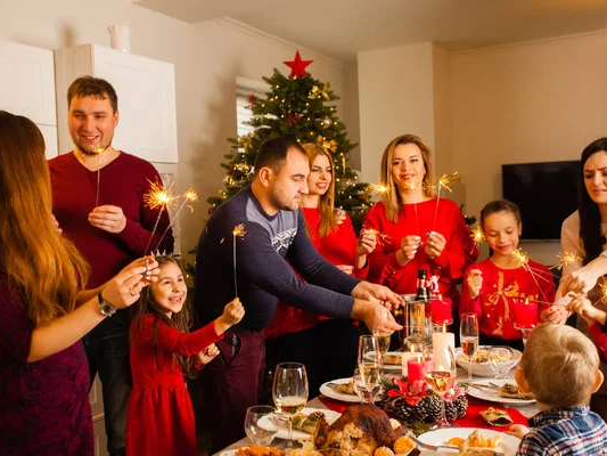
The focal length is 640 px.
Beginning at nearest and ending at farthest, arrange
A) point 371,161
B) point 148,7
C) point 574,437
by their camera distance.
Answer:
point 574,437 < point 148,7 < point 371,161

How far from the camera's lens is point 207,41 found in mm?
5286

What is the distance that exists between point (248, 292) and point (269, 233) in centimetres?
25

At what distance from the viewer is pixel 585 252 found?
295cm

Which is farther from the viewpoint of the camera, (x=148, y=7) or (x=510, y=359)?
(x=148, y=7)

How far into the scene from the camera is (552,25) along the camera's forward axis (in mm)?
6097

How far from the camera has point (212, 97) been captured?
17.5 feet

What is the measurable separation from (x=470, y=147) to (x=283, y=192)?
5.00 metres

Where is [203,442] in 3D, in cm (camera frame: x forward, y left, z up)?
(416, 66, -140)

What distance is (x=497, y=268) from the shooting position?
313 cm

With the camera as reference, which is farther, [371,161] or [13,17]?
[371,161]

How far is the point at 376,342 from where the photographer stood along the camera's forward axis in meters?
1.88

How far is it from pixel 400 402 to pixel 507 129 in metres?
5.61

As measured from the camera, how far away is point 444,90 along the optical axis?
22.8ft

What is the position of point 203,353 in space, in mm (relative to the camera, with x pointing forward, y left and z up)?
(2288, 360, -452)

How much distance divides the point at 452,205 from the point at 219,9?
2.37m

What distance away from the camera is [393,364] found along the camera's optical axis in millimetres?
2380

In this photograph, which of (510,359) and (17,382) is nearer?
(17,382)

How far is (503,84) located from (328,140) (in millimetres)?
2994

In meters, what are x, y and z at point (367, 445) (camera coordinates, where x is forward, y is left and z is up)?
(1.51, -0.15, -0.51)

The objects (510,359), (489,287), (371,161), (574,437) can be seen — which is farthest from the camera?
(371,161)

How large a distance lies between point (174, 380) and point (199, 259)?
48cm

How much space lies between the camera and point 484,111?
6.96 metres
